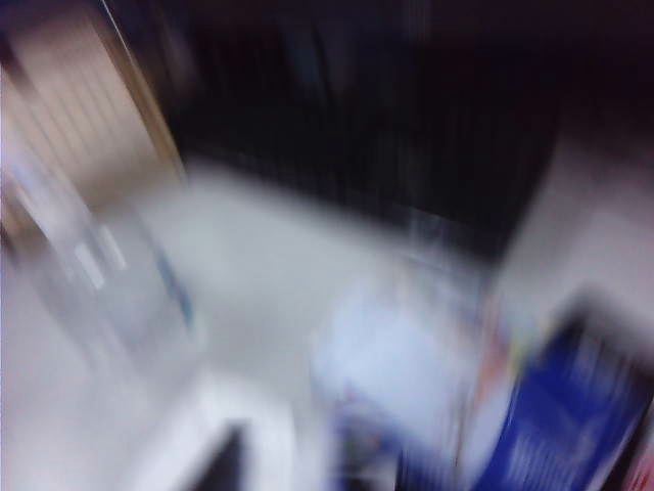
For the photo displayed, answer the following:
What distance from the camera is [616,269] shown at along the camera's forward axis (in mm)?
296

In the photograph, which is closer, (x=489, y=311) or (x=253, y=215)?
(x=489, y=311)

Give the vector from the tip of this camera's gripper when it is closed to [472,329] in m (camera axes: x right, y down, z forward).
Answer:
(0.096, 0.017, 0.196)

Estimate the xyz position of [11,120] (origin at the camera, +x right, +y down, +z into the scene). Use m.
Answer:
(-0.288, -0.111, 0.417)

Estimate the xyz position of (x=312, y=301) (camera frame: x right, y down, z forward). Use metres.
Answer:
(-0.015, 0.040, 0.325)

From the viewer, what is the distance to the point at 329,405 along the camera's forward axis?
274mm

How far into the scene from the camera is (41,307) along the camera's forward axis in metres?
0.37

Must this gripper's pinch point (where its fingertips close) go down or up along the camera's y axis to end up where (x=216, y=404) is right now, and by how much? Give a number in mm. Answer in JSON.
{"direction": "down", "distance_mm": 63}

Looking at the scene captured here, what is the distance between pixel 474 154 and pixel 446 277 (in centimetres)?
9.4

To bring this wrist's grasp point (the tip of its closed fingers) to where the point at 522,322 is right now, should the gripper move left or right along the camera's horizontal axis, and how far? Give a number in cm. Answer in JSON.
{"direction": "right", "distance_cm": 12.5}

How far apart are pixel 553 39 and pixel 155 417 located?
381 mm

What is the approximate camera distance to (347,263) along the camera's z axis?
1.111ft

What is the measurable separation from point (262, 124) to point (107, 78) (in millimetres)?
158

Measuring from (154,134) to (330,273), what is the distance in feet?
0.87

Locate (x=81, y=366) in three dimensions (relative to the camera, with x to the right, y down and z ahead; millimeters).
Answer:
(-176, 86, 327)

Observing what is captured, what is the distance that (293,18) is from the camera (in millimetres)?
442

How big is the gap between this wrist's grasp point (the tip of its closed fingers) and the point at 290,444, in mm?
189

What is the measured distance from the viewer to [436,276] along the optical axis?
318mm

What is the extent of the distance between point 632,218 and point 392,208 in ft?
0.53

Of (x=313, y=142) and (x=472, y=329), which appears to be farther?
(x=313, y=142)

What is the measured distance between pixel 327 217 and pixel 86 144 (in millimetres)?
261

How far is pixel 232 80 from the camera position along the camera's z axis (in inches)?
17.29

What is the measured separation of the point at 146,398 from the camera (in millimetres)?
304

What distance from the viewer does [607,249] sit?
1.000ft
